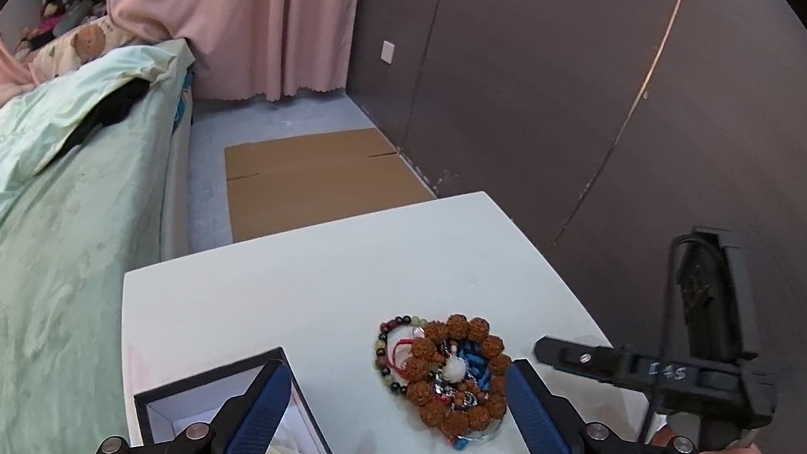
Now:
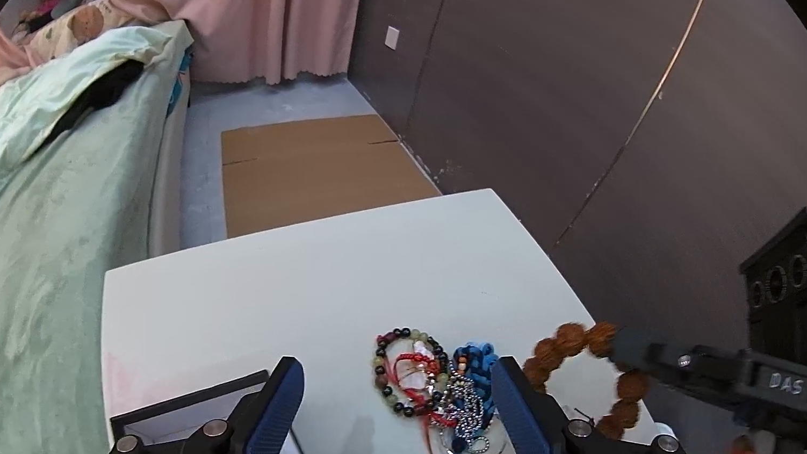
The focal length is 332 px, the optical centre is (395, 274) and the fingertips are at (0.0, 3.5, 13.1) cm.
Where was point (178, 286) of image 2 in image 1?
[193, 284]
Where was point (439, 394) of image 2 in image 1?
[437, 374]
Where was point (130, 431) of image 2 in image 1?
[150, 410]
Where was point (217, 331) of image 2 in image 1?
[230, 322]
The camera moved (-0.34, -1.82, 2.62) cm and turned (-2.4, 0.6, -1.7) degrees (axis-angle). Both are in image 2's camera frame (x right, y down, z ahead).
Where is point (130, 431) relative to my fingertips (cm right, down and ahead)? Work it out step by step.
Same point in image 1: (150, 410)
Lens distortion: too large to triangulate
Depth ≈ 12.7 cm
Right of the camera ≈ -15.1 cm
Down from the camera ≈ 8.9 cm
Offset = (right, down, depth) − fingertips = (-15.1, 8.9, 12.7) − (0.0, 3.5, 13.1) = (-15.1, 5.4, -0.4) cm
Between the fingers? no
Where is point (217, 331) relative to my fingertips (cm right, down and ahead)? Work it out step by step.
Same point in image 1: (230, 322)
Lens distortion: too large to triangulate
Depth ≈ 22.4 cm
Right of the camera ≈ -13.5 cm
Down from the camera ≈ 4.3 cm
Offset = (right, down, depth) − fingertips = (-13.5, 4.3, 22.4) − (0.0, 3.5, 13.1) = (-13.5, 0.8, 9.3) cm
Between the fingers? no
